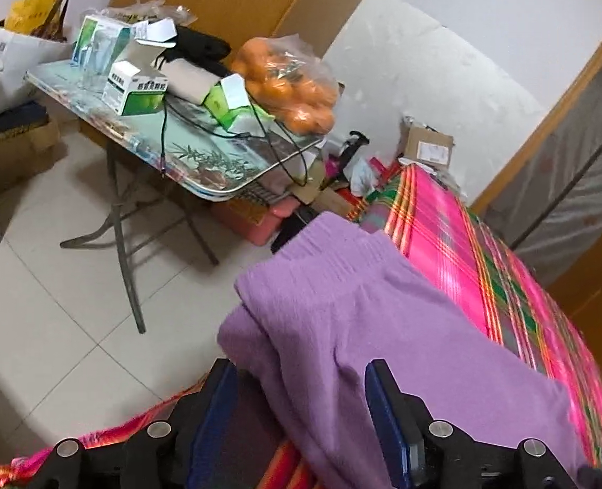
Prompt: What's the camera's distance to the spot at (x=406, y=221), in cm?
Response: That's 35.3 cm.

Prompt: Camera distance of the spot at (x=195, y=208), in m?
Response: That's 1.289 m.

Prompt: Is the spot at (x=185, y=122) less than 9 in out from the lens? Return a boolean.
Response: False

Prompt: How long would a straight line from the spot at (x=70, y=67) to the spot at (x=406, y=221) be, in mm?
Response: About 711 mm.

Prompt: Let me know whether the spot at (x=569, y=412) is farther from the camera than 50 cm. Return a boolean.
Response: False

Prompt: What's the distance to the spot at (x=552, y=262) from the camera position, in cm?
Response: The spot at (x=552, y=262) sits about 152.9 cm away.

